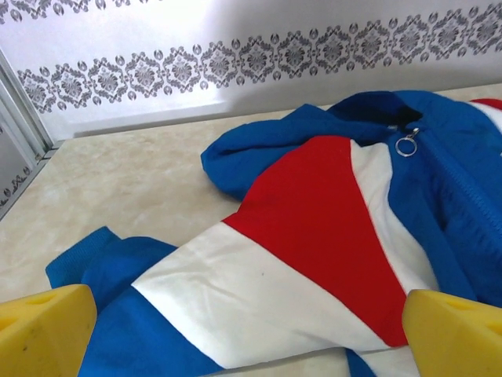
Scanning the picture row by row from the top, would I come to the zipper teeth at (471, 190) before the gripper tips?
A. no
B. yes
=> B. yes
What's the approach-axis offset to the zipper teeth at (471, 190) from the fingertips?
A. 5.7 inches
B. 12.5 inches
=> A. 5.7 inches
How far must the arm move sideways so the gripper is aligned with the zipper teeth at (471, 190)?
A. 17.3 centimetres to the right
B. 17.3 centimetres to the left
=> A. 17.3 centimetres to the right
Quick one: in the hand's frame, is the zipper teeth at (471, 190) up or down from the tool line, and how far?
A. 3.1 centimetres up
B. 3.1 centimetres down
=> B. 3.1 centimetres down
